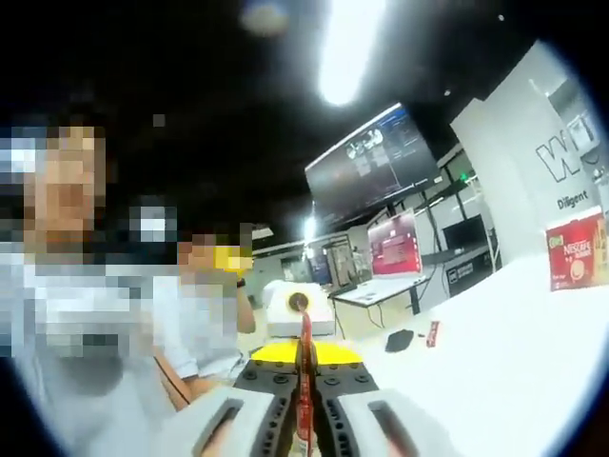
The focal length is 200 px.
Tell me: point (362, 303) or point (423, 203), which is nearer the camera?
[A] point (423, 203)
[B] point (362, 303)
B
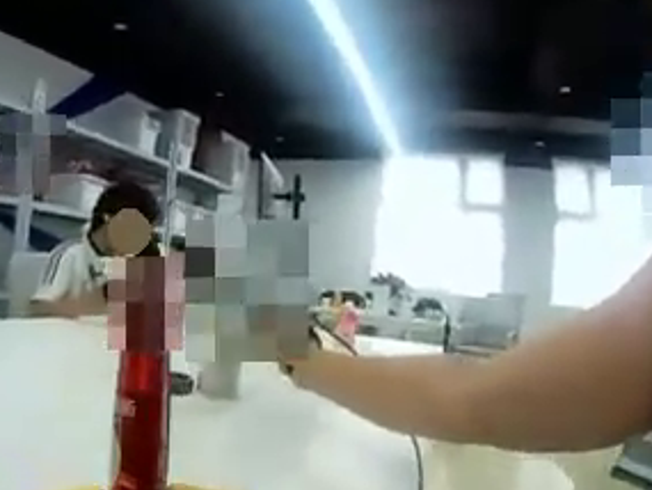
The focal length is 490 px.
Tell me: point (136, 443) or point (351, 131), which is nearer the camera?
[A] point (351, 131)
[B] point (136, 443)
B
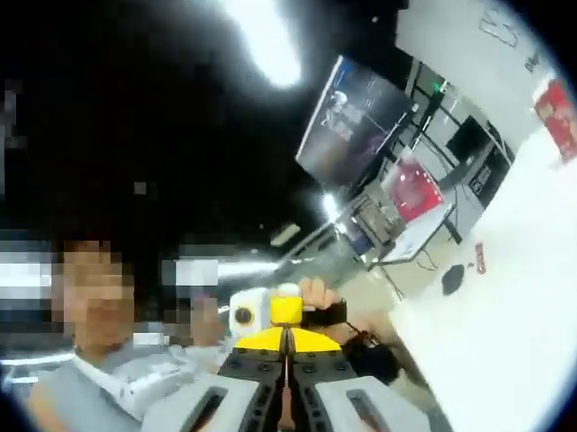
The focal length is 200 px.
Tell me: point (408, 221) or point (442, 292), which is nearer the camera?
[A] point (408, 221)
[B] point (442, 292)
B
